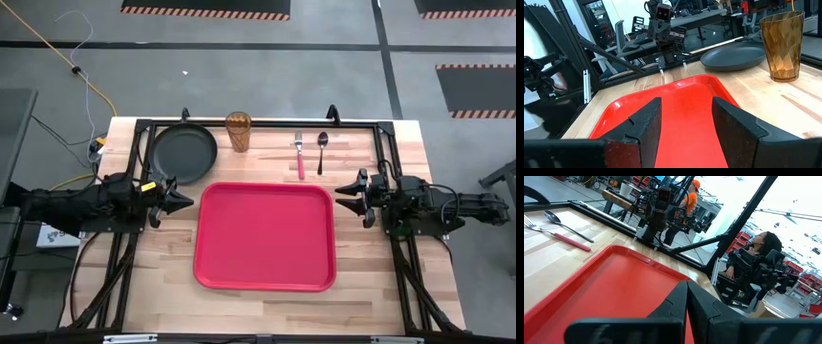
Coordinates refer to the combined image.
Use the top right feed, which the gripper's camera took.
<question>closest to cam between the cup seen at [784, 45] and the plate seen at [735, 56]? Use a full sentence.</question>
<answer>In this photo, of the cup seen at [784, 45] and the plate seen at [735, 56], the one closer to the camera is the cup.</answer>
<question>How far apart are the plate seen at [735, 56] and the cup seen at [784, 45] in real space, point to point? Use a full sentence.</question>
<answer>The plate seen at [735, 56] and the cup seen at [784, 45] sit about 0.298 m from each other.</answer>
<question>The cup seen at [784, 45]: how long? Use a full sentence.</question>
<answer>The longest visible dimension of the cup seen at [784, 45] is 0.174 m.</answer>
